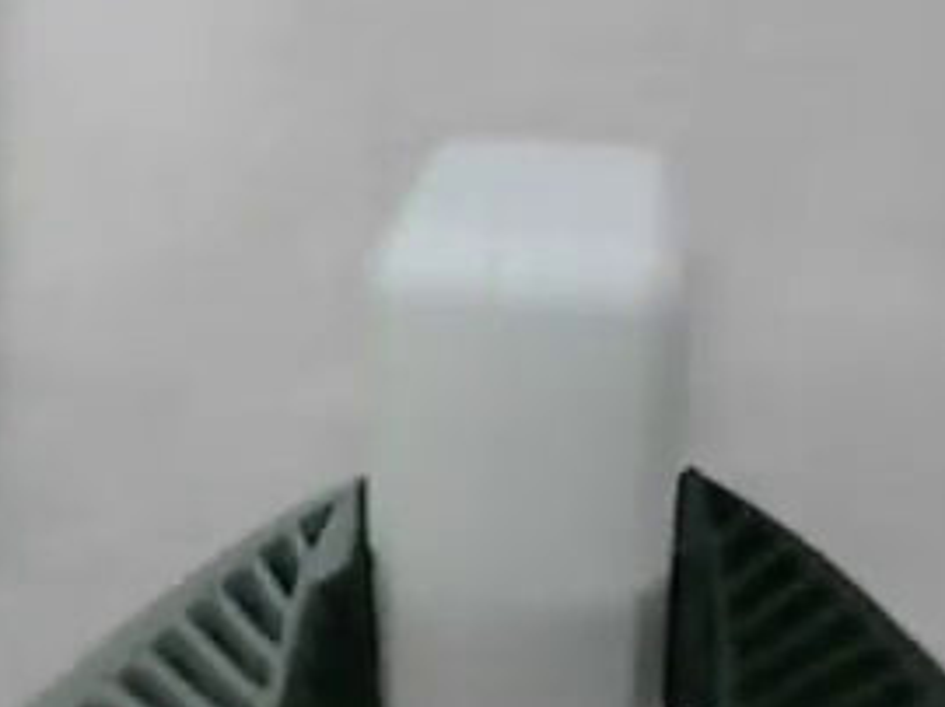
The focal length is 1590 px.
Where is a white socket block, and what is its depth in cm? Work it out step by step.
Location: (526, 460)
Edges: (368, 507), (668, 517)
Size in pixels = sqrt((668 - 368)^2 + (517 - 507)^2) = 300 px
Physical size ≈ 2.1 cm
Depth = focal length * physical size / size in pixels = 1590 * 2.1 / 300 = 11.1 cm
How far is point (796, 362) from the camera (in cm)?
14.6
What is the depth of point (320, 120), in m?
0.131
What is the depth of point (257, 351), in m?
0.143
